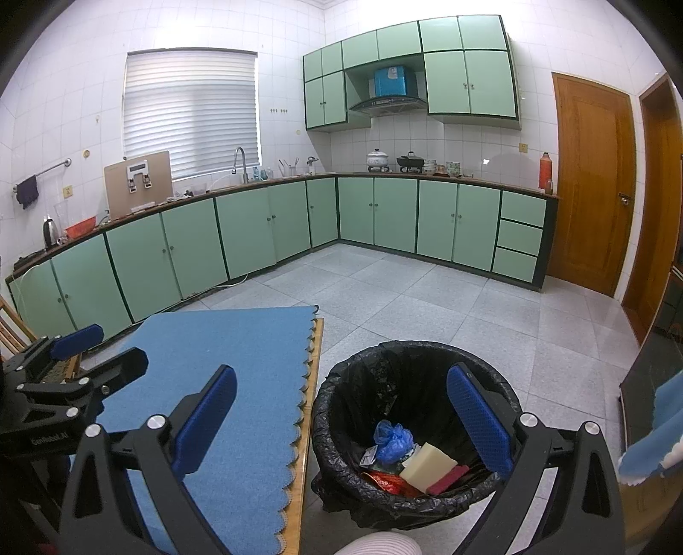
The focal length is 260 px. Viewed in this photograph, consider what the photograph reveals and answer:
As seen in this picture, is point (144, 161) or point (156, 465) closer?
point (156, 465)

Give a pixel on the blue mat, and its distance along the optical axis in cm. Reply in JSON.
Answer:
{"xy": [238, 354], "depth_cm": 51.9}

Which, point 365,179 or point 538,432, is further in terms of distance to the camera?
point 365,179

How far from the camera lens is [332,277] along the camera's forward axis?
210.5 centimetres

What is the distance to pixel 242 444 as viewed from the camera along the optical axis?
1.070 feet

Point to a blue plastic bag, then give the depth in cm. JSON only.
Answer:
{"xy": [390, 439], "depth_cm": 47.0}

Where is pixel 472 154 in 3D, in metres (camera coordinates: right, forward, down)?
(1.268, 2.085, -1.324)

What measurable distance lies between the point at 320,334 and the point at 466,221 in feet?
5.997

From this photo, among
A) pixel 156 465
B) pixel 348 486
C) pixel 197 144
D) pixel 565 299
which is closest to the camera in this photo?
pixel 156 465

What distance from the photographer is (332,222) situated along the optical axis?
2.791 m

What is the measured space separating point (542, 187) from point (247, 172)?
9.022 feet

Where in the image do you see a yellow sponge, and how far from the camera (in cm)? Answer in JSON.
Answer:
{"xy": [427, 465], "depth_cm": 38.6}

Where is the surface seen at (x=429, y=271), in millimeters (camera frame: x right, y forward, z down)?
(741, 2147, -157)

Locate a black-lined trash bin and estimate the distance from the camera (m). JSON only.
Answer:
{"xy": [337, 409], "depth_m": 0.400}

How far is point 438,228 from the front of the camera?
2.131 m

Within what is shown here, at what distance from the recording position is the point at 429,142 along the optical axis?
91.06 inches

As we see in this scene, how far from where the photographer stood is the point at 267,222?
2.147 meters

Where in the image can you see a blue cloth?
(653, 435)

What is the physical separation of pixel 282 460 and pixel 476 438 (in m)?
0.316

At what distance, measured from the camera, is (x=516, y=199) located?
1574 millimetres

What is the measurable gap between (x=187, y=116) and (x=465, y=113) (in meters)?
2.414

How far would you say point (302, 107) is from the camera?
2.579 meters
